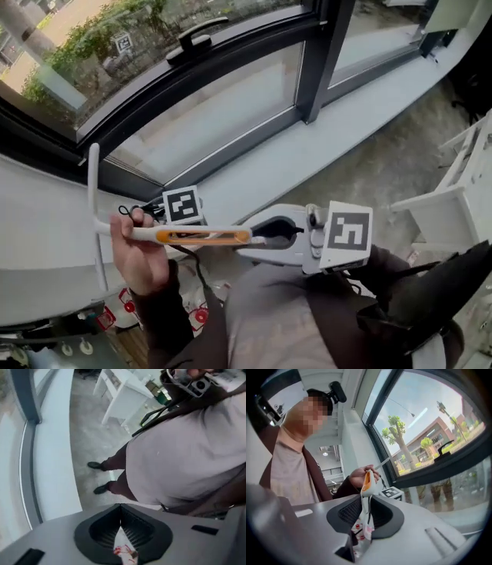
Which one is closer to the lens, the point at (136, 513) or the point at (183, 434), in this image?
The point at (136, 513).
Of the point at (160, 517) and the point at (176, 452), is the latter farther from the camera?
Yes.
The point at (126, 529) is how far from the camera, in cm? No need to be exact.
About 9 cm.
